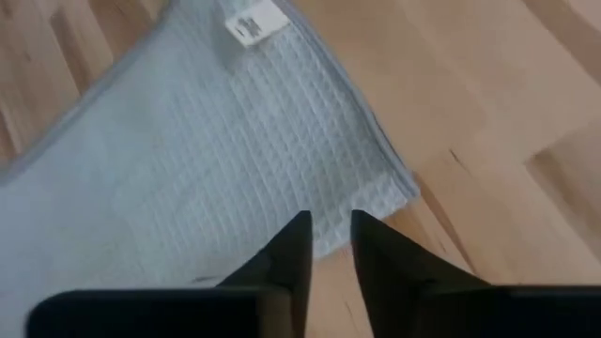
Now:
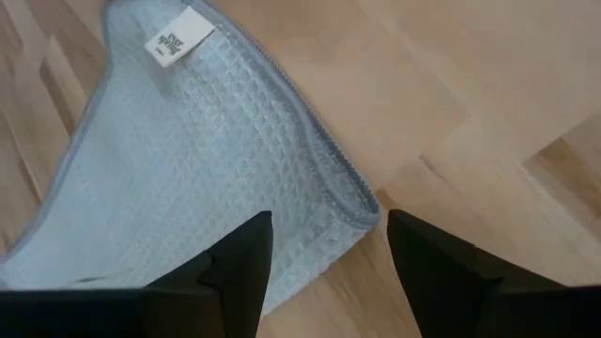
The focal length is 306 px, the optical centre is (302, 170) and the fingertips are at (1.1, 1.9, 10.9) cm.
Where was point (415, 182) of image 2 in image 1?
[444, 169]
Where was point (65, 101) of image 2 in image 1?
[82, 57]
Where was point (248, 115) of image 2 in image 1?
[307, 99]
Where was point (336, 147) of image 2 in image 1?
[382, 135]
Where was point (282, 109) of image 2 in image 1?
[343, 98]
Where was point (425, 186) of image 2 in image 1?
[452, 173]
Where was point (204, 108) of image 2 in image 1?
[261, 86]
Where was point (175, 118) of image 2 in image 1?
[225, 90]
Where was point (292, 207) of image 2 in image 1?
[346, 175]
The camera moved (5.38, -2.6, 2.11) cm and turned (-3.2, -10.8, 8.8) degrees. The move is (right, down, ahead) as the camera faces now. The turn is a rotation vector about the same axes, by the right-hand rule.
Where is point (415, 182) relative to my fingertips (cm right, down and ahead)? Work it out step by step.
Match in image 1: (444, 169)
Lens distortion: small
Without the rotation = (444, 169) rotated by (3.2, 10.8, -8.8) degrees = (519, 122)
Parallax in x = 519 - 415 = 104 px
Pixels from centre = 519 - 302 = 217 px
Depth = (focal length · move right - pixels from centre · move ahead) / parallax = (306 · 5.38 - 217 · 2.11) / 104 = (1646.28 - 457.87) / 104 = 1188.41 / 104 = 11.4 cm
Right of the camera = (x - centre x) · depth / focal length = (415 - 302) · 11.4 / 306 = 4.2 cm
Down from the camera = (y - centre y) · depth / focal length = (182 - 170) · 11.4 / 306 = 0.4 cm
From the fingertips = (right, down, depth) - fingertips = (4.2, 0.4, 11.4) - (1.1, 1.9, 10.9) = (3.1, -1.5, 0.5) cm
Between the fingers? maybe
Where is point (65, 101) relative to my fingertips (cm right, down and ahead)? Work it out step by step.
Match in image 1: (82, 57)
Lens distortion: small
Without the rotation = (82, 57) rotated by (3.2, 10.8, -8.8) degrees = (143, 79)
Parallax in x = 143 - 65 = 78 px
Pixels from centre = 143 - 302 = -159 px
Depth = (focal length · move right - pixels from centre · move ahead) / parallax = (306 · 5.38 - (-159) · 2.11) / 78 = (1646.28 - (-335.49)) / 78 = 1981.77 / 78 = 25.4 cm
Right of the camera ≈ -20.0 cm
Down from the camera ≈ -5.8 cm
From the fingertips = (right, down, depth) - fingertips = (-20.0, -5.8, 25.4) - (1.1, 1.9, 10.9) = (-21.1, -7.7, 14.5) cm
Between the fingers? no
